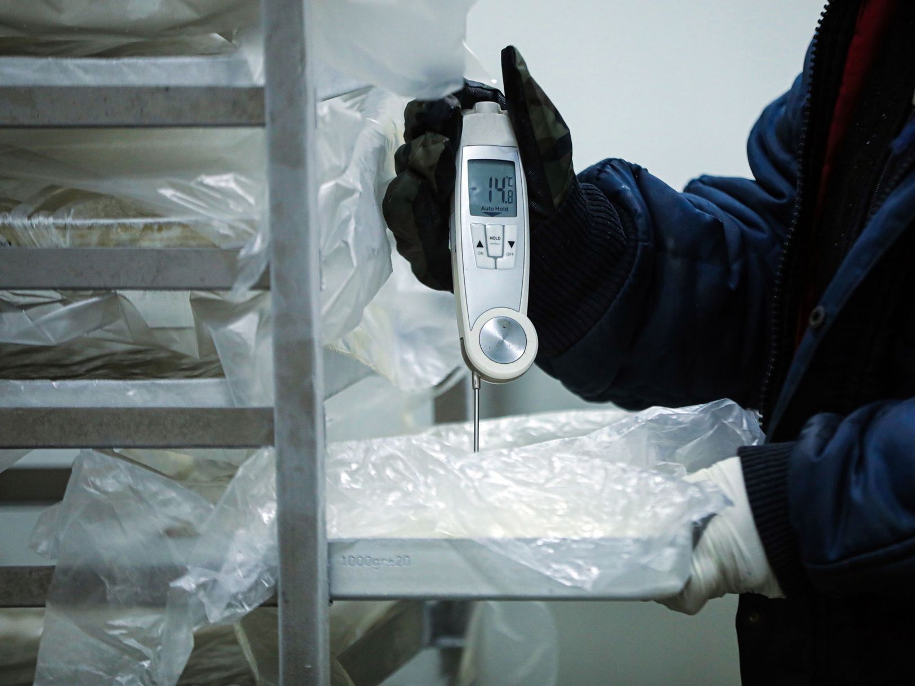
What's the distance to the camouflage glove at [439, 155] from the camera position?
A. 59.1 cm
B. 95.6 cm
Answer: A
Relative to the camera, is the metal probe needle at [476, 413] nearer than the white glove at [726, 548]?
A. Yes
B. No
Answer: B
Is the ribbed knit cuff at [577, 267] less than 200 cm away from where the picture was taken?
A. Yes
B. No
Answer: A
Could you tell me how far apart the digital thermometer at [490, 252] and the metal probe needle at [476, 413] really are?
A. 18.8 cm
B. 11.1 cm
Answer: B
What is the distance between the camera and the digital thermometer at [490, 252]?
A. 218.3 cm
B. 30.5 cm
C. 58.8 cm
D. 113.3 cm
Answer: C
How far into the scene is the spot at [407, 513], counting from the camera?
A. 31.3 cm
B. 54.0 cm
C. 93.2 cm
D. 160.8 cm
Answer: B
